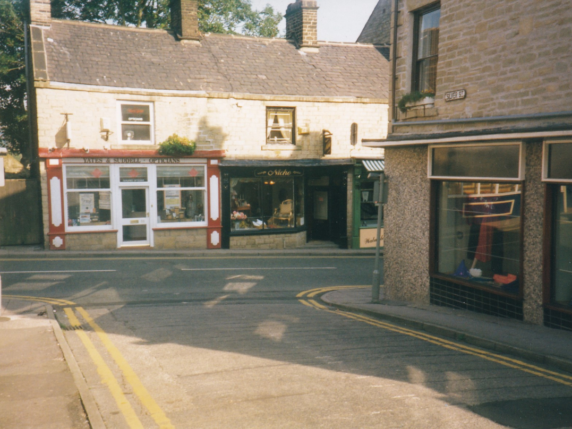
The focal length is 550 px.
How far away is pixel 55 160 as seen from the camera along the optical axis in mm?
18433

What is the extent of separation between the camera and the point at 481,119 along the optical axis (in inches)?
372

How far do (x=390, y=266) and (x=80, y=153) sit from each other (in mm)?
11880

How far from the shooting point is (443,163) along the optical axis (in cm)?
1040

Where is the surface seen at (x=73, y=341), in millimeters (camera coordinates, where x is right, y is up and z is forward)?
(-3081, -1840, 7910)

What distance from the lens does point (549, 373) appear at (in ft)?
21.7

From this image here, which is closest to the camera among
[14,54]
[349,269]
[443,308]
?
[443,308]

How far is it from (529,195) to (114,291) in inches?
346

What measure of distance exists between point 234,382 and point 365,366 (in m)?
1.65

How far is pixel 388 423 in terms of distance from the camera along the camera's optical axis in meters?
4.96

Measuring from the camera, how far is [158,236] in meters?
20.2

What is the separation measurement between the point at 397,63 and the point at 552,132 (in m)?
4.47

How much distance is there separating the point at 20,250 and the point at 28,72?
8.21m

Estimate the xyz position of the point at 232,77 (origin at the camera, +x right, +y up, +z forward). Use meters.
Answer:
(-2.09, 5.32, 21.39)

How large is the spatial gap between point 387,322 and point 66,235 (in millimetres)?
13067

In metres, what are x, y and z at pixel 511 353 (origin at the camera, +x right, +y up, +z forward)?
(3.04, -1.87, 7.48)

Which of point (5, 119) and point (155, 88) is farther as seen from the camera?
point (5, 119)

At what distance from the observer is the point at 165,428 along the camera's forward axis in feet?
16.1

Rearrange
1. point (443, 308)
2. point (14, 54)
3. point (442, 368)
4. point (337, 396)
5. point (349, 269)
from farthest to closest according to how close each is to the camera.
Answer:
point (14, 54), point (349, 269), point (443, 308), point (442, 368), point (337, 396)

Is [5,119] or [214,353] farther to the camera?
[5,119]

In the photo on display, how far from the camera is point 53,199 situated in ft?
60.9

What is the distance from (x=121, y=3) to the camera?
29806mm

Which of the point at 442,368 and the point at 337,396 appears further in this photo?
the point at 442,368
